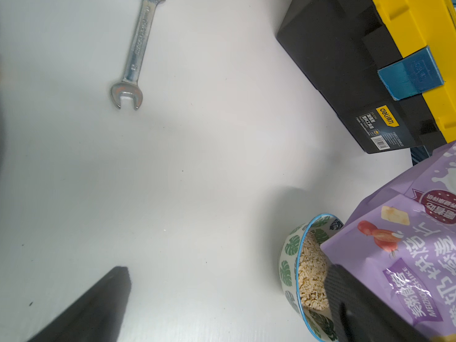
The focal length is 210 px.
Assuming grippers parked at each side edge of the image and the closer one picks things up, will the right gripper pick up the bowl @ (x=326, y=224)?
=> yes
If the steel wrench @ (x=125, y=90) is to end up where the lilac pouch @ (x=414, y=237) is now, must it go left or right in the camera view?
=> right
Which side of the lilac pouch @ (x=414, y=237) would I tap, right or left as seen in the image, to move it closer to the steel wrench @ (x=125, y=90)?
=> right
